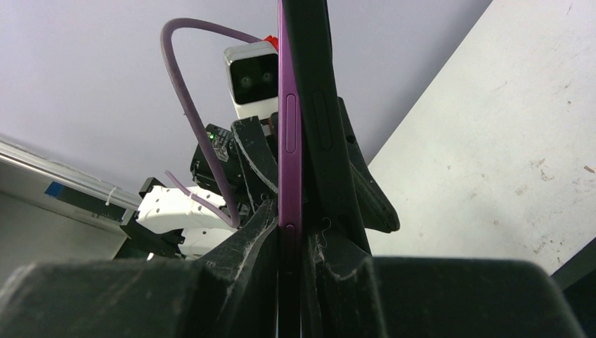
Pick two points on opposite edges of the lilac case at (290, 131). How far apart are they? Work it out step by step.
Real size: about 7.3 cm
Endpoints: (290, 49), (290, 273)
Size in the image = 273 - 49 = 224 px
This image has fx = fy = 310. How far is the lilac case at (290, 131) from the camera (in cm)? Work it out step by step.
Depth = focal length * real size / size in the image = 310 * 7.3 / 224 = 10.1 cm
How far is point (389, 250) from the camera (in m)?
0.552
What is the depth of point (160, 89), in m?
0.693
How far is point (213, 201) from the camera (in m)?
0.417
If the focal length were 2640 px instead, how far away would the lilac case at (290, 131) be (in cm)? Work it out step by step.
Depth = focal length * real size / size in the image = 2640 * 7.3 / 224 = 86.0 cm
